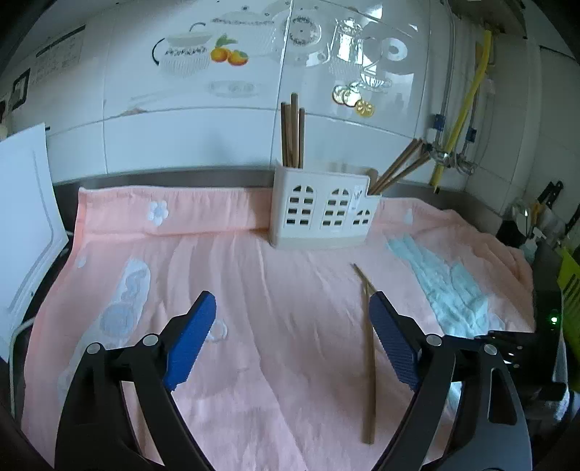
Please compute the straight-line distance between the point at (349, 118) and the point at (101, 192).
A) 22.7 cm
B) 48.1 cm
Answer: B)
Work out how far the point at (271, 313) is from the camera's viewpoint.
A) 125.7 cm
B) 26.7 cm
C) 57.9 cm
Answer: B)
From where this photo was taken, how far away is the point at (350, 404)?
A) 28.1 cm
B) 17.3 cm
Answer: B)
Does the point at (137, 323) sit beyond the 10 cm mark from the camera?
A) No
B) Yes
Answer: B)
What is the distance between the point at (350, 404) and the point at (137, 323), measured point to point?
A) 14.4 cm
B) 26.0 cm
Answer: B)
